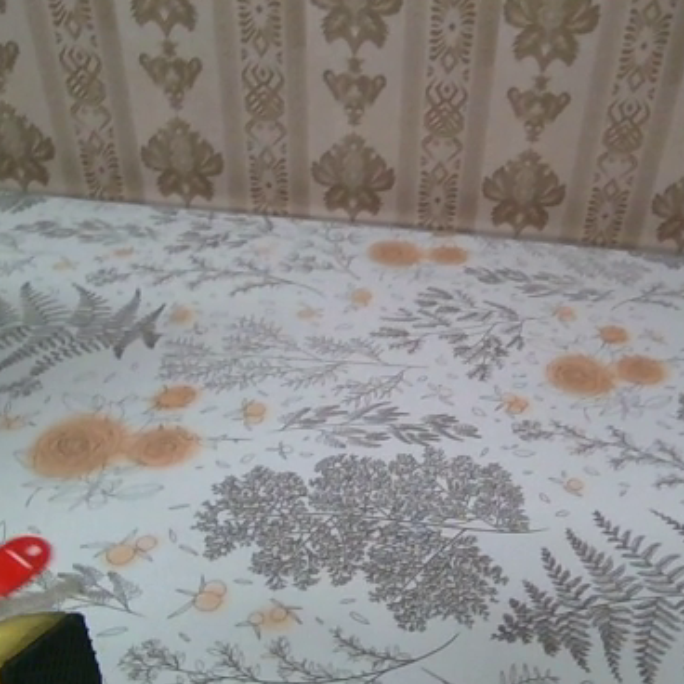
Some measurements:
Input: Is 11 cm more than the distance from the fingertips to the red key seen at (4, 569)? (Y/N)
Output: N
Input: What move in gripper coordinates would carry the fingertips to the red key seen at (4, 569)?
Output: 18.4 cm to the left / 13.4 cm down / 16.9 cm forward
